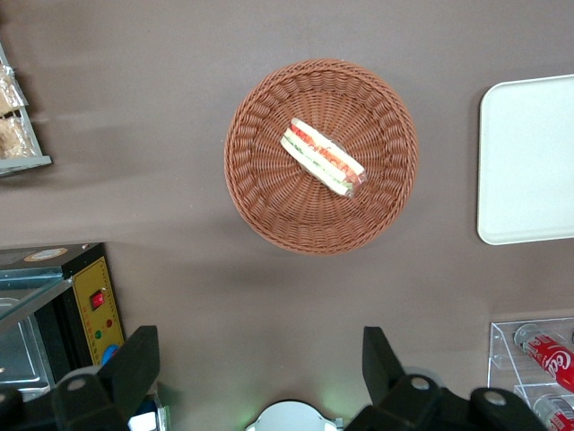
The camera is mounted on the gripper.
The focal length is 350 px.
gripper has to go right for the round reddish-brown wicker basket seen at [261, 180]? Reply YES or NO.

NO.

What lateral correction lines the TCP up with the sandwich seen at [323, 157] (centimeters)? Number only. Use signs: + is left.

-6

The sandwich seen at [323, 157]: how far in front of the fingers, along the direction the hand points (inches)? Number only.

13

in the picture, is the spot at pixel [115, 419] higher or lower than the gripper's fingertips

Lower.

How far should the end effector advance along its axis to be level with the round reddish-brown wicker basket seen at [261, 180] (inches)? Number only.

17

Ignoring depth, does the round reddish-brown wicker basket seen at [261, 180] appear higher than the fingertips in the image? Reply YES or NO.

YES.

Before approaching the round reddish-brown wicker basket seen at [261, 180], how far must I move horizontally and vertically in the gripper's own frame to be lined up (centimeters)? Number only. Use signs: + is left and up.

[3, 5]

